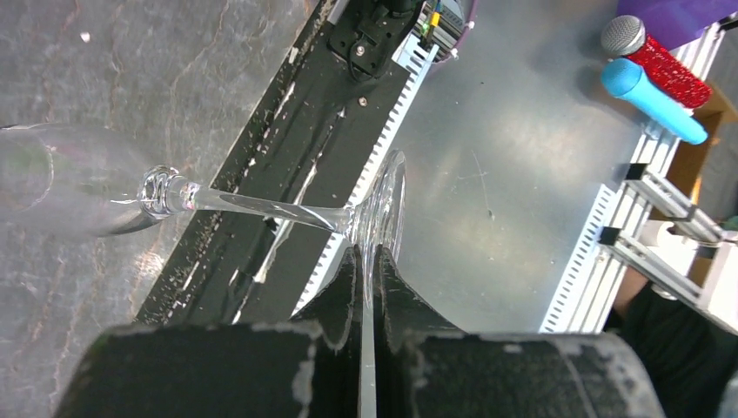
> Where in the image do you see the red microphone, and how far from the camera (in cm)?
[657, 57], 53.7cm
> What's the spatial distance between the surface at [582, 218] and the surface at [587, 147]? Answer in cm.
Best guess: 10.5cm.
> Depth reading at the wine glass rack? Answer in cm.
The camera can't see the wine glass rack from here.
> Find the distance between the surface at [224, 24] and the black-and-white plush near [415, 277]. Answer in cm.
I don't see any black-and-white plush in this image.
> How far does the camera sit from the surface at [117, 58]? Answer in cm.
About 33.9cm from the camera.
